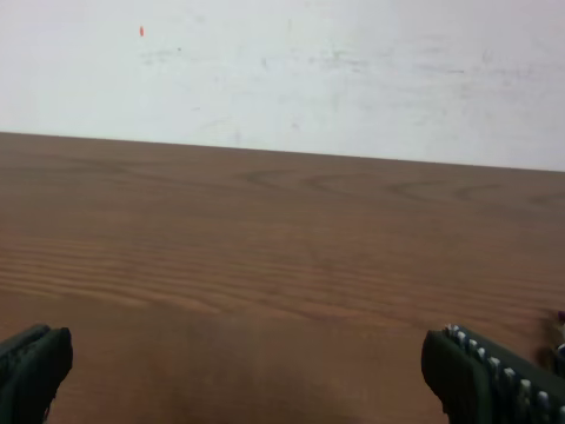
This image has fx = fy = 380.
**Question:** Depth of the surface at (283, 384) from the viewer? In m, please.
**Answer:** Roughly 0.267 m from the viewpoint.

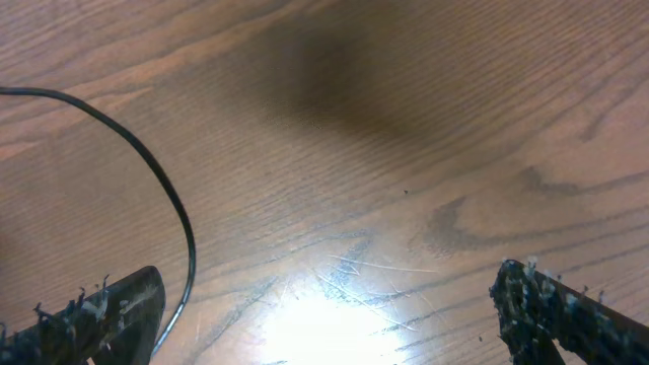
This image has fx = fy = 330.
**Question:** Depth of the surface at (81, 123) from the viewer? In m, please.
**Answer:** Roughly 0.268 m from the viewpoint.

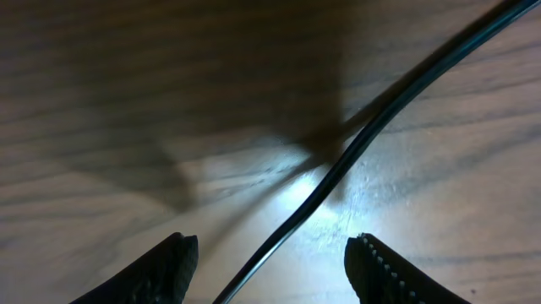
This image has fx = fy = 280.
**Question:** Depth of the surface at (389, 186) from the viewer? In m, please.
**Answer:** Roughly 0.103 m from the viewpoint.

